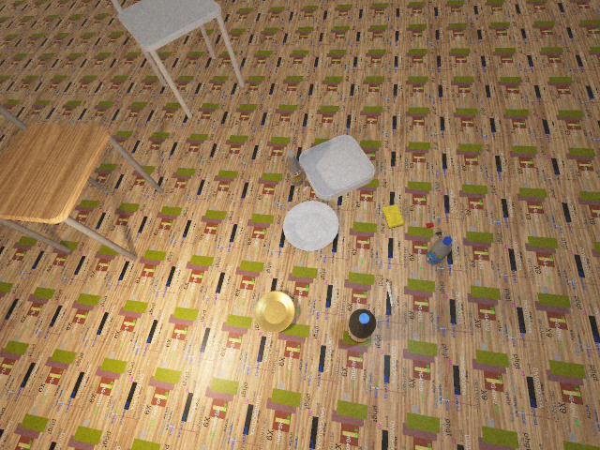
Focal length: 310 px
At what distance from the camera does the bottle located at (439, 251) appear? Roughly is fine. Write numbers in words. one hundred nineteen centimetres
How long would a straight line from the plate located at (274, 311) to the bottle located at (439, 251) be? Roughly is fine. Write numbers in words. seventy centimetres
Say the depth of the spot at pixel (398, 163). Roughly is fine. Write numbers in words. one hundred fifty-six centimetres
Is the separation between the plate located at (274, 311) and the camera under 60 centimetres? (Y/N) N
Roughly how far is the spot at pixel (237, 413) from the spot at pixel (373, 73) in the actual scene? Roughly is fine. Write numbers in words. one hundred eighty-nine centimetres
